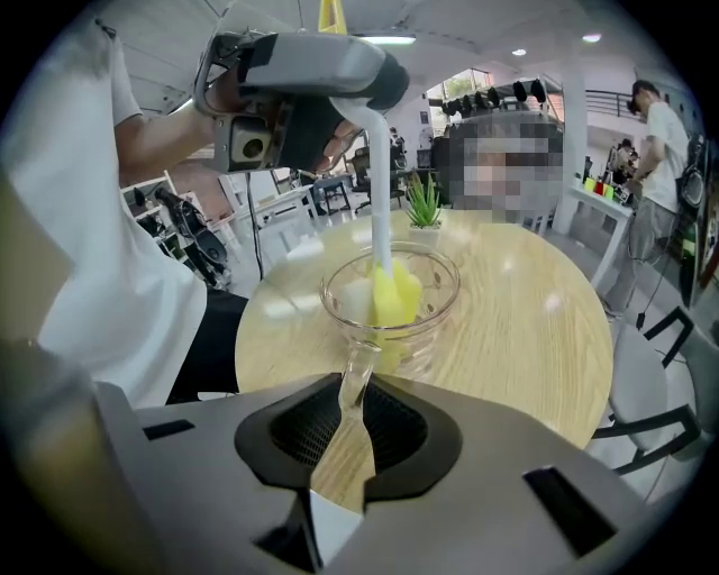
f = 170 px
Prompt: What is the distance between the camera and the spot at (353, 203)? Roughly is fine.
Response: Depth: 3.4 m.

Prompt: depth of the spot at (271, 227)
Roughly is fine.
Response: Its depth is about 1.5 m.

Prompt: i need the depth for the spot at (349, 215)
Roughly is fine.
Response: The camera is 3.1 m from the spot at (349, 215).

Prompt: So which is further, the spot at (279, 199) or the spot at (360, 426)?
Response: The spot at (279, 199) is the farther one.

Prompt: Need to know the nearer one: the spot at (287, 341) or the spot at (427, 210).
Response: That would be the spot at (287, 341).

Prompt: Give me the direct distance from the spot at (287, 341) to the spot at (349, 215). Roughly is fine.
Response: Straight line: 3.3 m.

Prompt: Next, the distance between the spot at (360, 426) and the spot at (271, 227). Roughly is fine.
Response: Approximately 1.7 m.

